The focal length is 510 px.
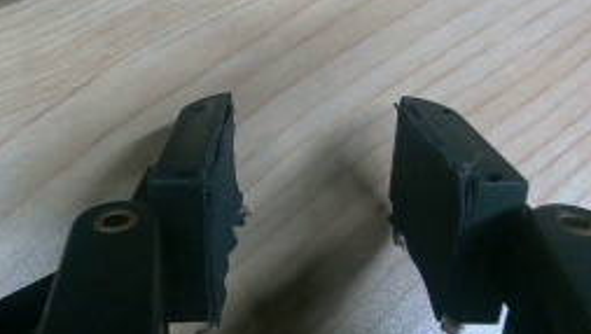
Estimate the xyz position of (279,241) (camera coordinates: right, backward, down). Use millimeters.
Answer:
(-4, -109, 16)

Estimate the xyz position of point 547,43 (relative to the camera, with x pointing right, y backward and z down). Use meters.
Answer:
(0.068, -0.138, -0.034)

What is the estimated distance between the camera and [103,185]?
0.107 meters

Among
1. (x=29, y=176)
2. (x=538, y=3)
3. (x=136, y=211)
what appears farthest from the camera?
(x=538, y=3)

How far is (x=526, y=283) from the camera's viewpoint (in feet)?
0.235

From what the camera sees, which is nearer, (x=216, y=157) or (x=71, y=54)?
(x=216, y=157)

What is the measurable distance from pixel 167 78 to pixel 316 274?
56 millimetres

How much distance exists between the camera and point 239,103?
0.387 feet

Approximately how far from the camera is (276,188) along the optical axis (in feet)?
0.369

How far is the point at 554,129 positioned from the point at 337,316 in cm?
7.2

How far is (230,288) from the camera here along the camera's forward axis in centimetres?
10.4

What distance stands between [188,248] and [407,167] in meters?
0.041

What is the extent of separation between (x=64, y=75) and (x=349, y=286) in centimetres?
7.9

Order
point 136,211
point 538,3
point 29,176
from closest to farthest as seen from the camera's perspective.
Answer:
point 136,211 → point 29,176 → point 538,3

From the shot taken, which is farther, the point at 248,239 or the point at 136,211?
the point at 248,239

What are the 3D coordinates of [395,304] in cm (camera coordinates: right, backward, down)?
(2.0, -10.8, 2.8)

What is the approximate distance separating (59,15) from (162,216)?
0.076 m

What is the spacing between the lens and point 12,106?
110 millimetres

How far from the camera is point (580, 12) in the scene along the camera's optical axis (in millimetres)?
143

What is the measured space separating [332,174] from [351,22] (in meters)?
0.043

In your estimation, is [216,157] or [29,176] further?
[29,176]

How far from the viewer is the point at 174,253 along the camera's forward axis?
0.073 metres

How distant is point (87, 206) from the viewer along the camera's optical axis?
10.5 centimetres
